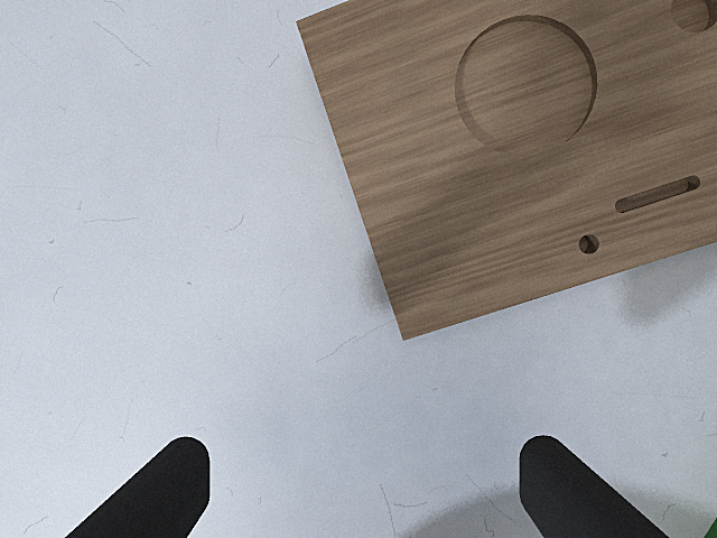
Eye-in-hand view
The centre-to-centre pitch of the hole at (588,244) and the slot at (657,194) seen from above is 2.9 centimeters.
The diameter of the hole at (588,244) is 0.7 centimeters.
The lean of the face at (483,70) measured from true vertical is 90°.
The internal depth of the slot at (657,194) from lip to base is 0.6 centimeters.
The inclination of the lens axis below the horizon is 84°.
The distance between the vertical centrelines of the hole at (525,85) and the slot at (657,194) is 6.0 centimeters.
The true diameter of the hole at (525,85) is 4.9 centimeters.
